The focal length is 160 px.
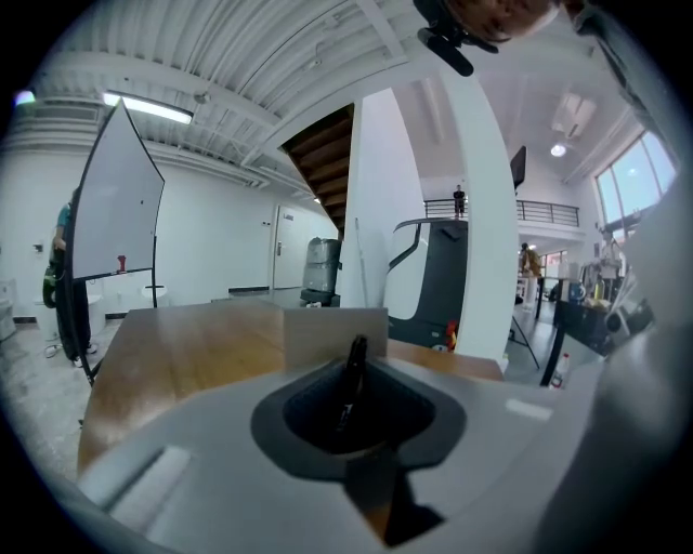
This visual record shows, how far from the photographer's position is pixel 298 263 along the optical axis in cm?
388.5

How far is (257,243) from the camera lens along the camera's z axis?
3043mm

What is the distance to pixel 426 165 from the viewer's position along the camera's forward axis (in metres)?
4.916

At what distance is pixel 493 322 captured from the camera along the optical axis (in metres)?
0.561

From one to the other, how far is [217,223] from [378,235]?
281.8 cm

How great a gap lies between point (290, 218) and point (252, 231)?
0.983 metres

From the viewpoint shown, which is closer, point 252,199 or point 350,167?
point 350,167

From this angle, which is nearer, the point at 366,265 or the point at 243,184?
the point at 366,265

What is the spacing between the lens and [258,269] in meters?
3.105

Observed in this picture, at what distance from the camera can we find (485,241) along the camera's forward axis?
574mm

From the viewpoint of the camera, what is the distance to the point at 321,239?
243.8 cm

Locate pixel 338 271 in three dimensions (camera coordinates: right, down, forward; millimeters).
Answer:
(-153, -91, 2399)

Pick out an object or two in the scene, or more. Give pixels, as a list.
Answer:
- holder [325, 330]
- black pen [349, 395]
- whiteboard [114, 206]

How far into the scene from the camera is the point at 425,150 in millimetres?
4194

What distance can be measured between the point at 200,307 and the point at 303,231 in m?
3.656

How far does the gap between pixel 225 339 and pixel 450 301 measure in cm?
122.5

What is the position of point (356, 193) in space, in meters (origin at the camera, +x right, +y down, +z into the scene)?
(0.061, -0.645, 1.168)
